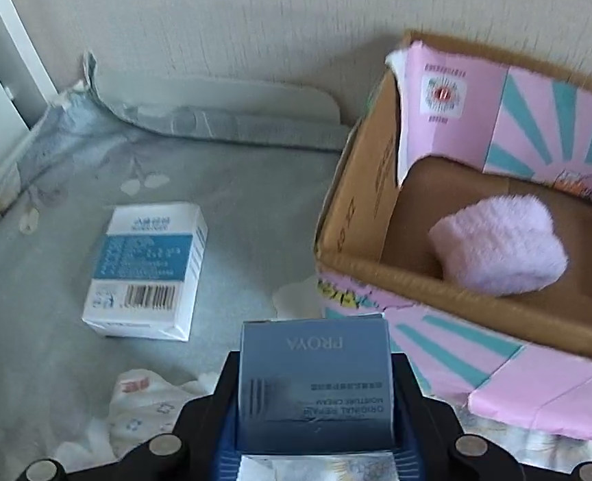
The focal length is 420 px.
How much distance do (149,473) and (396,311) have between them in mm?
108

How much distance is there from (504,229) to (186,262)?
184 millimetres

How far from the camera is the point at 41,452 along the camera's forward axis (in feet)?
0.669

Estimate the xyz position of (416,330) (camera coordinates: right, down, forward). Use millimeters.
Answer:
(47, 35, 155)

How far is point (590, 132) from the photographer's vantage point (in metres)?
0.215

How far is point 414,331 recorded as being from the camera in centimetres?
15.6

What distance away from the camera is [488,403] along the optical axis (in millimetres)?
184

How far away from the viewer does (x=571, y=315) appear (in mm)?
213

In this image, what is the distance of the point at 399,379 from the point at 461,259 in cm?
13.5

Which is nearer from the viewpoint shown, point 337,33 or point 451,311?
point 451,311

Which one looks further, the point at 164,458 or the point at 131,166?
the point at 131,166

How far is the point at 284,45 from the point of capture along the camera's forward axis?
0.280m

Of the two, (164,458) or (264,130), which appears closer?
(164,458)

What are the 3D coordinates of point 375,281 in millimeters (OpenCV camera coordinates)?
(27, 14, 142)

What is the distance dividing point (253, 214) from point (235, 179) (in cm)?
3.7

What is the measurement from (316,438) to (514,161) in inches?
9.67

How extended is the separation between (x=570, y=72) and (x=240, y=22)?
22.5cm

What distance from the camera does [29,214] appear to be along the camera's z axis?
319mm

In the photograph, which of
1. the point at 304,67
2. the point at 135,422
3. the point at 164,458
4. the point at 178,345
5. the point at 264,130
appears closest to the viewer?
the point at 164,458

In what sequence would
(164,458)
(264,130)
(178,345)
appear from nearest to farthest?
(164,458) < (178,345) < (264,130)

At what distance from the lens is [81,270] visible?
0.280 m

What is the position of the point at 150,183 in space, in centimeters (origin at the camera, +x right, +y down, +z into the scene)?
(-11.6, -4.6, 32.1)

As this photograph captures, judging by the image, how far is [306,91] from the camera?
11.96 inches
